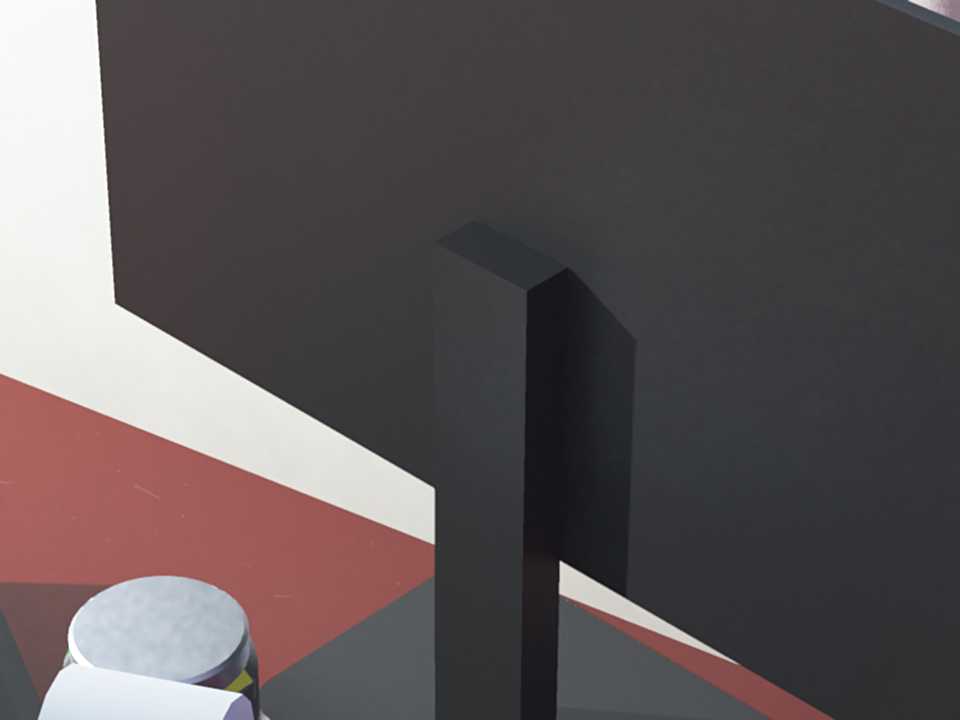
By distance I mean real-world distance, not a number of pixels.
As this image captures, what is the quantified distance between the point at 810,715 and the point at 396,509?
445 millimetres

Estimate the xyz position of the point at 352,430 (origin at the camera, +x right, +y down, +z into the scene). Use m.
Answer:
(-0.060, 0.033, 1.639)

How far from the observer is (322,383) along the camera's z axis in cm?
164.1

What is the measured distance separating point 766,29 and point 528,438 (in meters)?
0.252

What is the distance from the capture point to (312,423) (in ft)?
6.748

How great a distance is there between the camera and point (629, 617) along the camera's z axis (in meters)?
1.988

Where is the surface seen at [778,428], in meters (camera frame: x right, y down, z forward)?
(0.123, 0.028, 1.424)

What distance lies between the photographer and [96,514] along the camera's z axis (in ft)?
5.904

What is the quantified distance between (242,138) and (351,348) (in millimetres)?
110

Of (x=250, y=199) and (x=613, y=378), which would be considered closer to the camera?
(x=613, y=378)

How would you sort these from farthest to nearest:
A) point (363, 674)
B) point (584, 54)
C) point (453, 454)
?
1. point (363, 674)
2. point (453, 454)
3. point (584, 54)

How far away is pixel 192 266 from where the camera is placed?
1677 millimetres

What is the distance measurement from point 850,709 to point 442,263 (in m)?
0.258

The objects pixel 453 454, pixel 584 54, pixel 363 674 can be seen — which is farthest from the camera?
pixel 363 674

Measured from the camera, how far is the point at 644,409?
148.0 cm

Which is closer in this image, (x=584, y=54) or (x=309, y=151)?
(x=584, y=54)

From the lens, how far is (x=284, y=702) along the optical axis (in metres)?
1.656

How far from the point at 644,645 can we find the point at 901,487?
33.3 cm

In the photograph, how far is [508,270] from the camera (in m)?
1.474

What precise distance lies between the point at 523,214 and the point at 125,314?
0.662 meters

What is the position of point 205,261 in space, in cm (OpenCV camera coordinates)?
(-13.2, -4.7, 166.8)

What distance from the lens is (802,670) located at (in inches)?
58.16
